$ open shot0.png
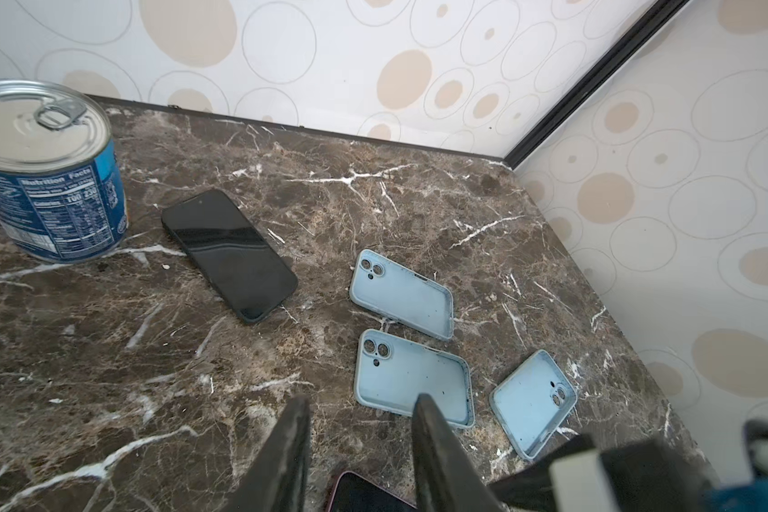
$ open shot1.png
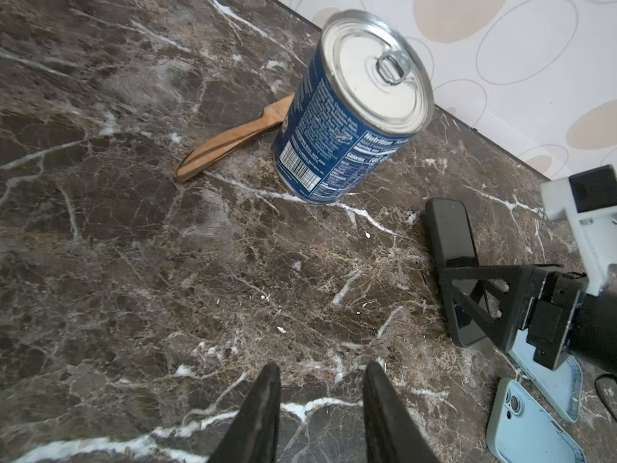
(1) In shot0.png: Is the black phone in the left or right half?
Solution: left
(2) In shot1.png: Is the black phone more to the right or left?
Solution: right
